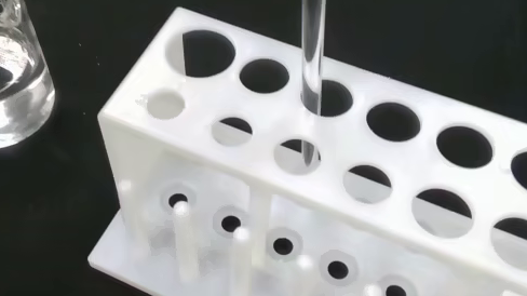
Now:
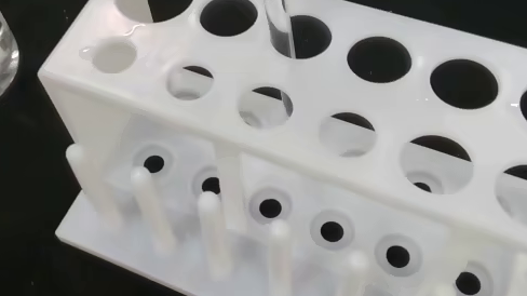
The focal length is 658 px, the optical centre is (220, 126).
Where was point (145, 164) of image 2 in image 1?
[169, 201]
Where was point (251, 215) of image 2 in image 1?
[266, 251]
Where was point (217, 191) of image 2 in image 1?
[235, 229]
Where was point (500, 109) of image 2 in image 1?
[495, 169]
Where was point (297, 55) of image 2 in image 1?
[322, 114]
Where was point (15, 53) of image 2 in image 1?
[51, 95]
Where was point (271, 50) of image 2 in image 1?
[301, 107]
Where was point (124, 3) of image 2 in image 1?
[172, 60]
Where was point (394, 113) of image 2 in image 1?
[407, 168]
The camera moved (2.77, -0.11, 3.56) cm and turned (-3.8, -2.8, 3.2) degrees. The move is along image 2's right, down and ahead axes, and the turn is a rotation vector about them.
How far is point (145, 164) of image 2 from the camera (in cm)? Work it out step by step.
In image 1: (169, 201)
Lens distortion: small
With the camera's turn undone = (169, 201) rotated by (3.8, 2.8, -3.2) degrees = (204, 159)
Shift in x = 204 - 145 = 59 px
Pixels from centre = 204 - 220 = -16 px
Depth = (focal length × move right - pixels from centre × move ahead) / shift = (658 × 2.77 - (-16) × 3.56) / 59 = (1822.66 - (-56.96)) / 59 = 1879.62 / 59 = 31.9 cm
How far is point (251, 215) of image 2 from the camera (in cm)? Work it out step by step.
In image 1: (266, 251)
Lens distortion: small
With the camera's turn undone = (266, 251) rotated by (3.8, 2.8, -3.2) degrees = (303, 203)
Shift in x = 303 - 251 = 52 px
Pixels from centre = 303 - 220 = 83 px
Depth = (focal length × move right - pixels from centre × move ahead) / shift = (658 × 2.77 - 83 × 3.56) / 52 = (1822.66 - 295.48) / 52 = 1527.18 / 52 = 29.4 cm
